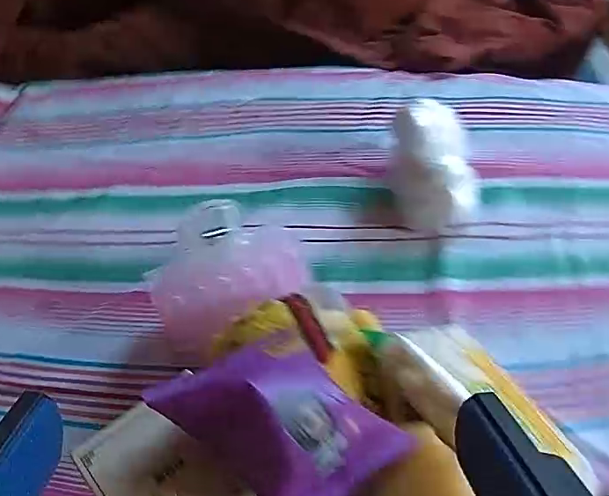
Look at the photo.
[request] By how much does the camera's distance to the point at (156,414) exceed its distance to the point at (480,453)? Round it. Write numbers in words.
[reply] Seven centimetres
[request] Between the point at (549,444) and the point at (80,4), which is at greater depth?
[reply] The point at (80,4)
[request] Camera-to-point at (264,293) range? Round it. Write numbers in words.
[reply] Twenty-one centimetres
[request] Estimate the true distance between the point at (192,317) and the point at (262,47). Round it. Write numbers in words.
[reply] Twenty-seven centimetres
[request] What distance is the point at (192,317) from the camera at? Round it. Write numbers in words.
[reply] Twenty-one centimetres
